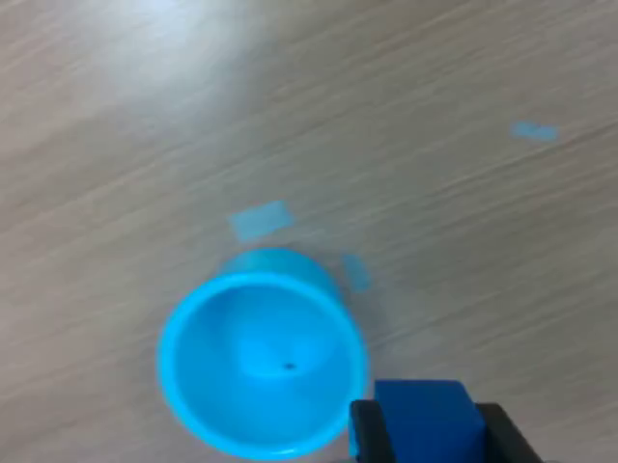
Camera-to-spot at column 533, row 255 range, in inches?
13.4in

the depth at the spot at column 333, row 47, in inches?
12.4in

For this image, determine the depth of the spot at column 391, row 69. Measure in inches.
12.5in

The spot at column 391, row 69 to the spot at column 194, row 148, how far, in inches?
4.6in

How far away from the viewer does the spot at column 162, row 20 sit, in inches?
12.4in

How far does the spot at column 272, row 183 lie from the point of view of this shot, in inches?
13.2in

